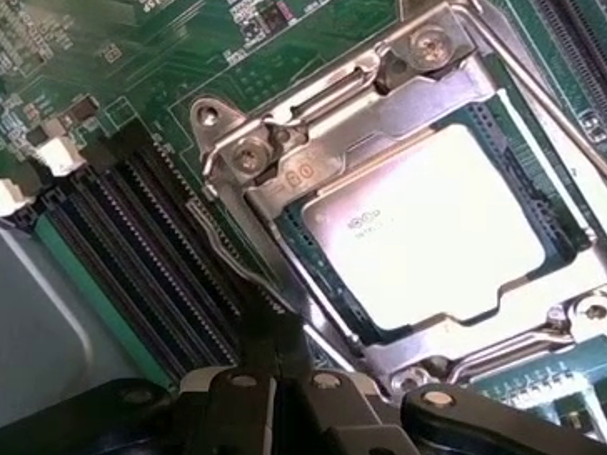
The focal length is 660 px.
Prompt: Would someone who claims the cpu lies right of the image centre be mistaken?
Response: no

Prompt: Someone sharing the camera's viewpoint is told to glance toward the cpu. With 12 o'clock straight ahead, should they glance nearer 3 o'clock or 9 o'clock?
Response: 3 o'clock

